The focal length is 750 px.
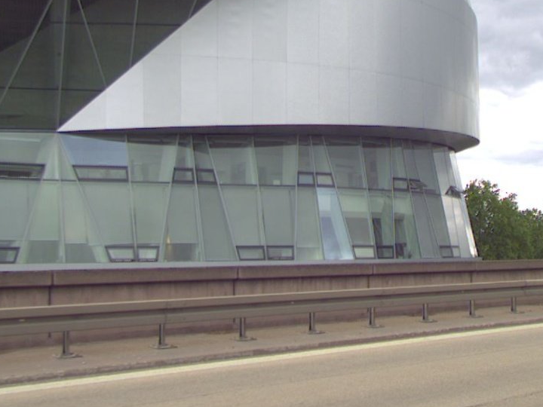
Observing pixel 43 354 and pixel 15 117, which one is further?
pixel 15 117

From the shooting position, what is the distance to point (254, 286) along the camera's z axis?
12302 millimetres

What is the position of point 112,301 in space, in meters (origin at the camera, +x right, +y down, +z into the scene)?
(-1.95, 1.17, 9.34)

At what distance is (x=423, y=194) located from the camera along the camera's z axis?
4135 centimetres

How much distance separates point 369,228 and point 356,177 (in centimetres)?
269

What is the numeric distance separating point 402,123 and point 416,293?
27357 millimetres

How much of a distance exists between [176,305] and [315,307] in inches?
93.3

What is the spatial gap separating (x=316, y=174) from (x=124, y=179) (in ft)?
31.0

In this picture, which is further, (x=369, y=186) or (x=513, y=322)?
(x=369, y=186)

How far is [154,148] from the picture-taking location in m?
35.4

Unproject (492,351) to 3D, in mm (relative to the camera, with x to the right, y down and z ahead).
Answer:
(2943, 1895, 9768)

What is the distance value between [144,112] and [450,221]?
18654mm

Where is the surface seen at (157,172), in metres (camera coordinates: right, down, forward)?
(-5.17, -1.34, 34.94)

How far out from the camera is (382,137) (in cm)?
4050

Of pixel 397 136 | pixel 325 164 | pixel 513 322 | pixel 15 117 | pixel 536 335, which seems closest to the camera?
pixel 536 335

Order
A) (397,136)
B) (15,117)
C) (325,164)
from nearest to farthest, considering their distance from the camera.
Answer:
1. (15,117)
2. (325,164)
3. (397,136)

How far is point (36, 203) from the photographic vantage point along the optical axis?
32937 millimetres

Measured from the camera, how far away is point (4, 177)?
3276 centimetres

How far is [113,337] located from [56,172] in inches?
962

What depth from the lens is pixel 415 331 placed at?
11.8m

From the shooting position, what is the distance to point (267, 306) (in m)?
10.8

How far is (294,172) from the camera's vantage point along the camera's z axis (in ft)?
122

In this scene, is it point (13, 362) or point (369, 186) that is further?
point (369, 186)
